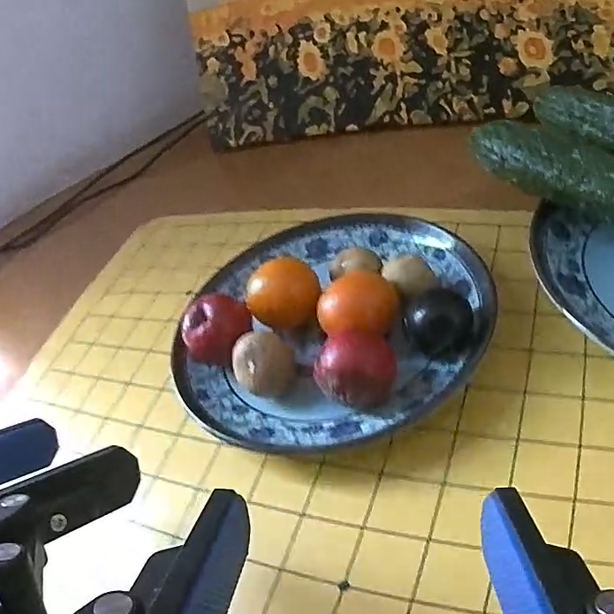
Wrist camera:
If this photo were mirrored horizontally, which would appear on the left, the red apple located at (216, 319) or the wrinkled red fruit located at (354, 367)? the wrinkled red fruit
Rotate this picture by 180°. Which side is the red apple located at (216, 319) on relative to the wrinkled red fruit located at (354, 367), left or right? right
